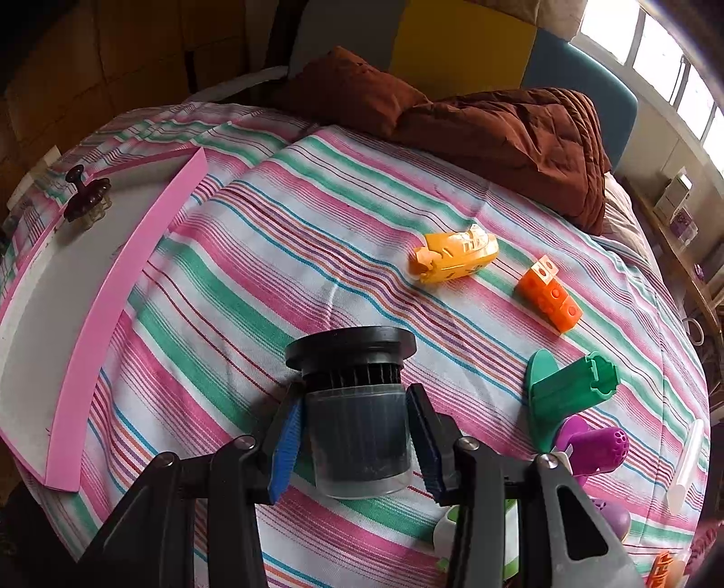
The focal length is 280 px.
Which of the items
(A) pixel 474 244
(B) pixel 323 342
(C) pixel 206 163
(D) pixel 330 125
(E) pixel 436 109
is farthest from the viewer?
(D) pixel 330 125

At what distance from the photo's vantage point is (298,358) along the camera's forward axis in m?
0.106

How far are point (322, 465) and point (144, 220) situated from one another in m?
0.192

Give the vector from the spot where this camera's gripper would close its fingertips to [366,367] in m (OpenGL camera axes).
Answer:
(0.003, 0.017, 0.026)

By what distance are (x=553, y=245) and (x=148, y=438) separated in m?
0.373

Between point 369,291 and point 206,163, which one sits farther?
point 206,163

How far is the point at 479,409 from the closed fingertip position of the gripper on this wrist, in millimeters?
76

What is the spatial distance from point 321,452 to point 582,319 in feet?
0.807

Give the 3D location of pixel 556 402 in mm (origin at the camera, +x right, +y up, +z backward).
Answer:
(118, -51, -127)

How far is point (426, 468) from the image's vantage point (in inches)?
3.14

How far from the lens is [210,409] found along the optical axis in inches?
4.91

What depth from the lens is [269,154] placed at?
0.264m

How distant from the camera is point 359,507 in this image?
0.112 meters

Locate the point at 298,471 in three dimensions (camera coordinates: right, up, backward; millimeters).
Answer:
(-28, -75, -117)

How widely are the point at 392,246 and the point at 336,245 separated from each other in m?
0.041

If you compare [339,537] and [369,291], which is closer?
[339,537]

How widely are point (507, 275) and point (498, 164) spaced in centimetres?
15.6

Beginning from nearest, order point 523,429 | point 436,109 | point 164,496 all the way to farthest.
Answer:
point 164,496, point 523,429, point 436,109

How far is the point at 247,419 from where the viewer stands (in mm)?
126

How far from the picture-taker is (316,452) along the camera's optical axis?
0.334 ft

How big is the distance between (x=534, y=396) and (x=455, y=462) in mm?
111

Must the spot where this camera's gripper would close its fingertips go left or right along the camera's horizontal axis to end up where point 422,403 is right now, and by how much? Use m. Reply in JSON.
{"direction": "right", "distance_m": 0.024}

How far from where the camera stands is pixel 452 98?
0.407m

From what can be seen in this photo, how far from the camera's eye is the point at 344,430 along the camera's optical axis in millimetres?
96

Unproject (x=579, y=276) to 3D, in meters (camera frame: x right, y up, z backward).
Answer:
(0.233, 0.041, -0.219)

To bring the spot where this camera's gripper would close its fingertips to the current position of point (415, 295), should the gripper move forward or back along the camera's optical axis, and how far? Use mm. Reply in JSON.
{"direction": "forward", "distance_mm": 50}

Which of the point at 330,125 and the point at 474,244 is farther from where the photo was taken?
the point at 330,125
